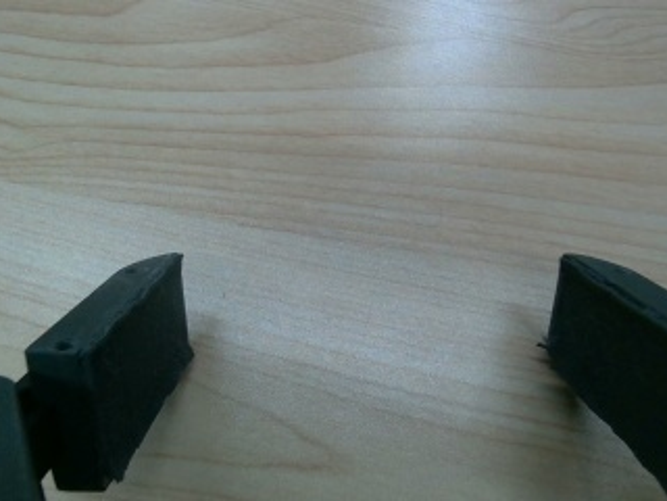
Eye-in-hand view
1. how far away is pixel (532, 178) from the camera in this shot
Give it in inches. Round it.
approx. 5 inches
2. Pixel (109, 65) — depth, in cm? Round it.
approx. 15 centimeters
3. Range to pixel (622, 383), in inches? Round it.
approx. 3 inches
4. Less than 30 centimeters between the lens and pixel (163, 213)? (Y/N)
Y
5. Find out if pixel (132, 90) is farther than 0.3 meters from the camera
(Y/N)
N
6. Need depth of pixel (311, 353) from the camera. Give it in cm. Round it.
approx. 10 centimeters
